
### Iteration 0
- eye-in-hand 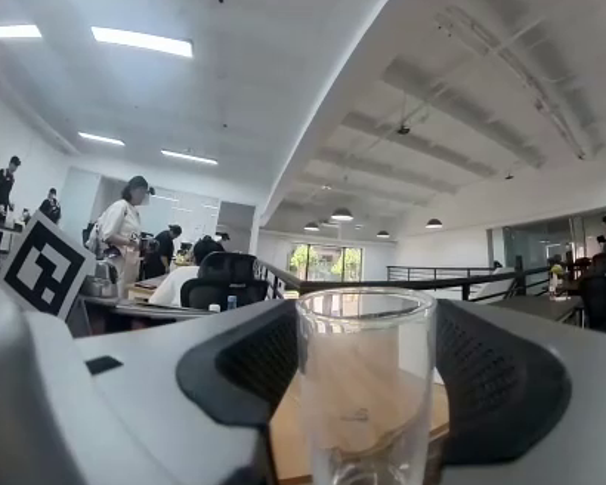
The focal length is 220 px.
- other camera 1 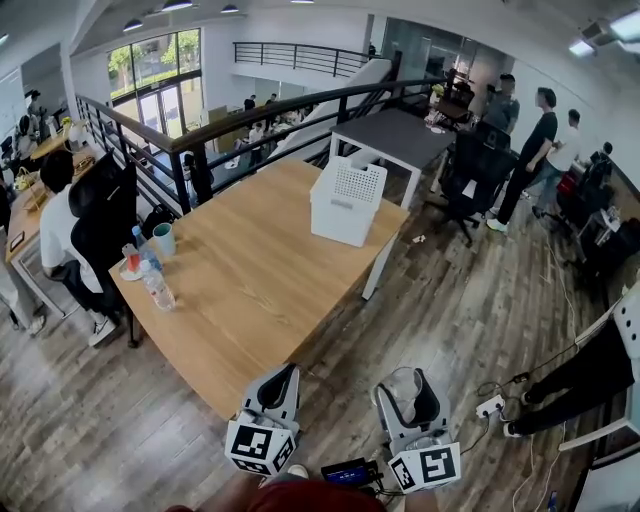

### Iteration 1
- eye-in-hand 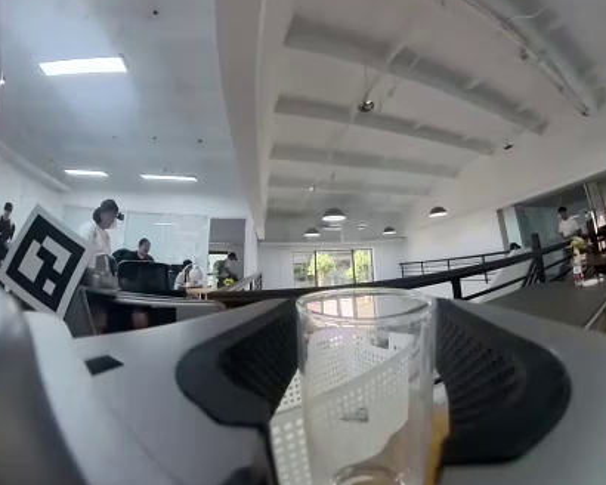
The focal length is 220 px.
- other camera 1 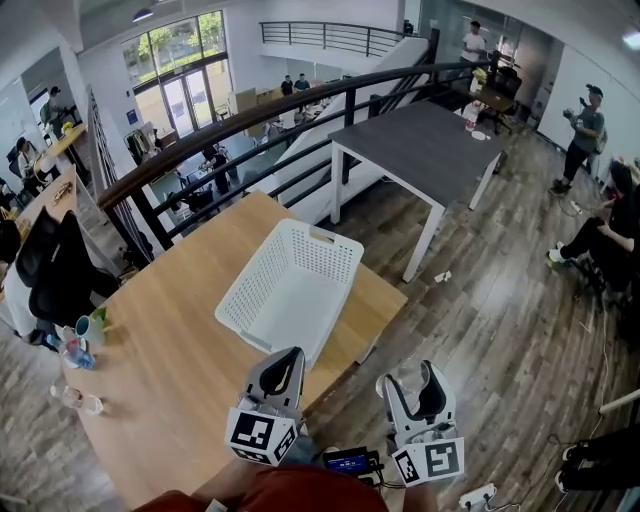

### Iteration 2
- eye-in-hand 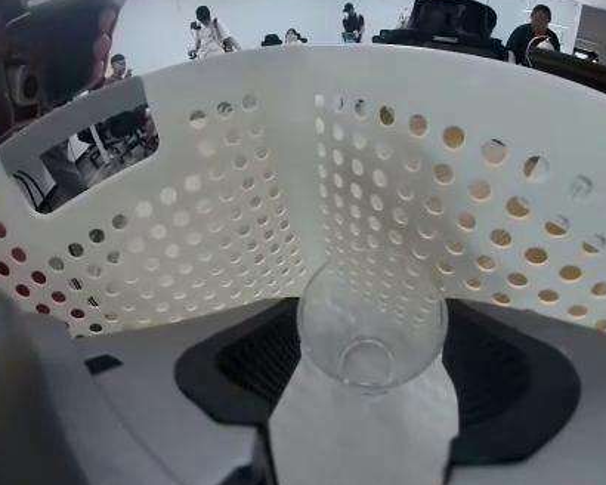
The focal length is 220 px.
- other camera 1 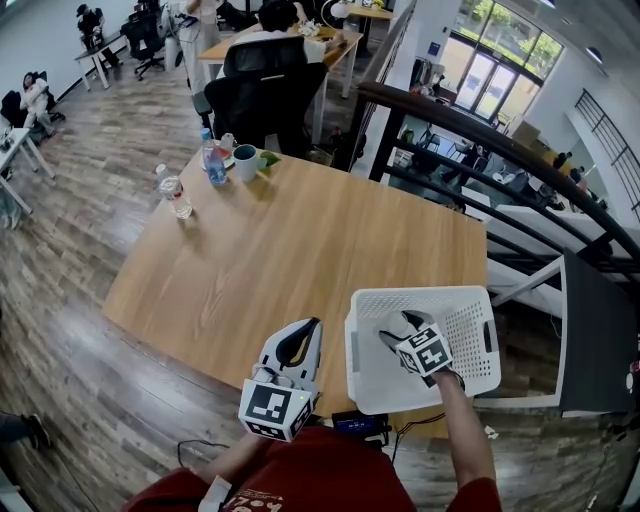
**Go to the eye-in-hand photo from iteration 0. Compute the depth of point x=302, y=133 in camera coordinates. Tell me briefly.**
1.83 metres or so.

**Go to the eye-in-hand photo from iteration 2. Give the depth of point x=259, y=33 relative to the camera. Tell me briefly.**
4.32 metres from the camera.

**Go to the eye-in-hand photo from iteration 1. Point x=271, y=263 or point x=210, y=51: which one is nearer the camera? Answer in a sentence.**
Point x=210, y=51 is closer.

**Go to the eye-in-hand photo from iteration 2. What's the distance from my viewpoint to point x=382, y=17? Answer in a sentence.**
I'd say 3.80 metres.

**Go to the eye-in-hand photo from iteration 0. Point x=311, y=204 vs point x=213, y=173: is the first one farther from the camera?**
yes

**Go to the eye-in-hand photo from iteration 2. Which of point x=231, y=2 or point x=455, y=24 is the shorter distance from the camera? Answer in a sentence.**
The closer one is point x=455, y=24.

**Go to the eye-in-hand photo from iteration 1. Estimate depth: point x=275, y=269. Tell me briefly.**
6.75 metres, roughly.

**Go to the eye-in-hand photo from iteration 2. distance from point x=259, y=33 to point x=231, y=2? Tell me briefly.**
Around 1.07 metres, point to point.

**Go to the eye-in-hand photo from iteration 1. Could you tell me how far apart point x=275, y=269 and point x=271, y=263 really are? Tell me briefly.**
Roughly 0.21 metres.

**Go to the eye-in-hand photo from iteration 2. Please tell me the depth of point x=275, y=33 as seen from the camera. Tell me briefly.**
4.33 metres or so.

